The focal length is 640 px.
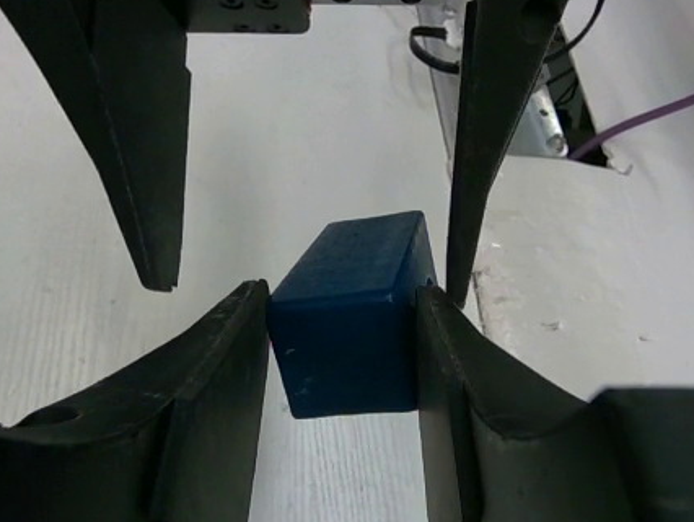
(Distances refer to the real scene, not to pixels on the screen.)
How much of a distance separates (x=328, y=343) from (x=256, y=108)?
292 mm

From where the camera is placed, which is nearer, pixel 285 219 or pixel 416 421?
pixel 416 421

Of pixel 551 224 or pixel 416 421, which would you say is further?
pixel 551 224

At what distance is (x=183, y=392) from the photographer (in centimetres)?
8.6

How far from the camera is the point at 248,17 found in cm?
17.7

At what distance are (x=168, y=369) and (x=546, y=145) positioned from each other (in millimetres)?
395

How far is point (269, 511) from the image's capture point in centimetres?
28.9

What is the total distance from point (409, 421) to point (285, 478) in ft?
0.221

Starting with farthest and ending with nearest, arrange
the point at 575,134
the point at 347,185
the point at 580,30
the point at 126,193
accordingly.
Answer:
the point at 580,30 > the point at 575,134 > the point at 347,185 > the point at 126,193

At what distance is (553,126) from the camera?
44.5 cm

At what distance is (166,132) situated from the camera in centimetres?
16.6

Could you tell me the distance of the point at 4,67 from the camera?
0.387m

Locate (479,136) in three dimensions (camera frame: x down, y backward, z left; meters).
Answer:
(-0.029, -0.145, -0.031)

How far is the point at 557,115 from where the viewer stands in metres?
0.464

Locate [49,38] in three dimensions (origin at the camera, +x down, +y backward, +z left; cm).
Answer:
(-4.5, -12.8, 6.0)

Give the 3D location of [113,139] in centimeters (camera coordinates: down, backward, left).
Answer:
(-2.7, -14.2, 5.2)

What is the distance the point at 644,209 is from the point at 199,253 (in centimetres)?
30.1

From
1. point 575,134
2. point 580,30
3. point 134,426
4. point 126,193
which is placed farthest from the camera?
point 580,30

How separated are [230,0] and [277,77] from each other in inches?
10.40

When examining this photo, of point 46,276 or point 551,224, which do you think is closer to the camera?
point 46,276

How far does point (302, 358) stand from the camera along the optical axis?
15.3 cm

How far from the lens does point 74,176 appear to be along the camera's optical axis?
1.172ft
